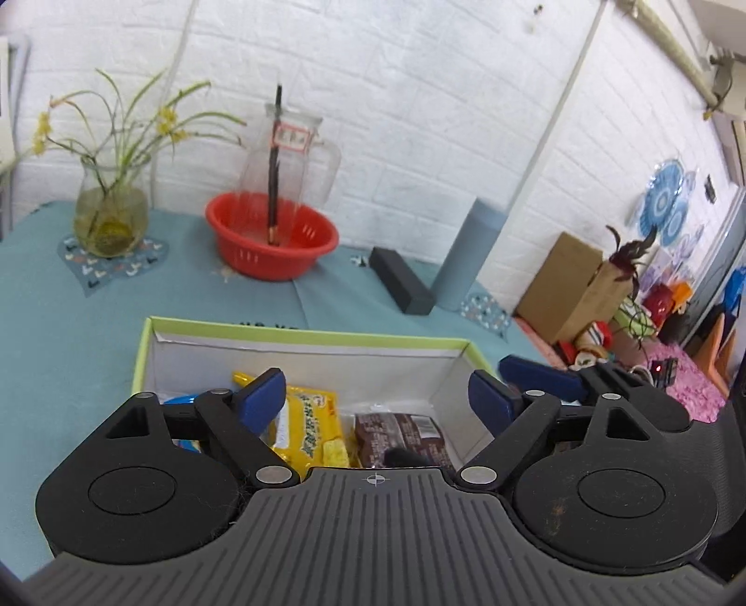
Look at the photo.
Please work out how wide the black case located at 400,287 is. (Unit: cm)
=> 5.5 cm.
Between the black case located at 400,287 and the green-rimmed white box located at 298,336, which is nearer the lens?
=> The green-rimmed white box.
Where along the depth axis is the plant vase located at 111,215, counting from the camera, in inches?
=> 12.6 in.
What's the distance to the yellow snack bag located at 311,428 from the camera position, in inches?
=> 9.1 in.
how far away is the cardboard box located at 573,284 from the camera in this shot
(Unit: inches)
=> 30.0 in.
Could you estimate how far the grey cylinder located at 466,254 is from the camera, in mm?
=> 530 mm.
